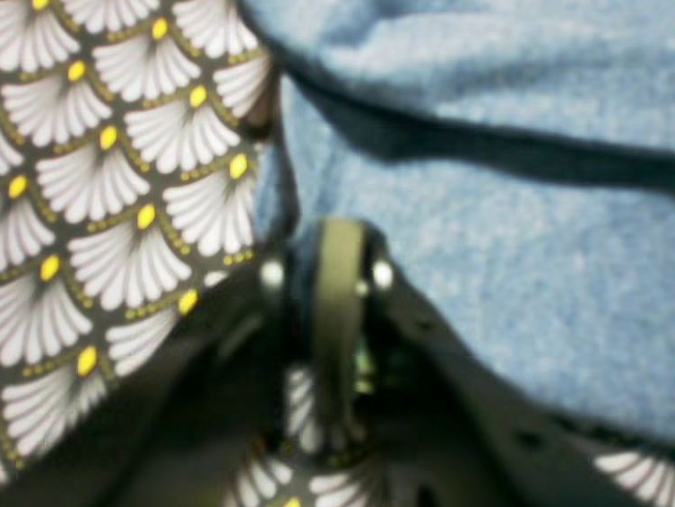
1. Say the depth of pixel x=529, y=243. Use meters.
Approximately 0.123 m.
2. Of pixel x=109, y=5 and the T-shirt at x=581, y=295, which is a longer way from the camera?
Pixel x=109, y=5.
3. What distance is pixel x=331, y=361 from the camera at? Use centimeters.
Approximately 9.8 cm.
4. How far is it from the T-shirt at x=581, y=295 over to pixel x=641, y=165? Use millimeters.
Approximately 37 mm.
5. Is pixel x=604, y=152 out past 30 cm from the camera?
No.
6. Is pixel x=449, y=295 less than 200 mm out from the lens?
Yes.
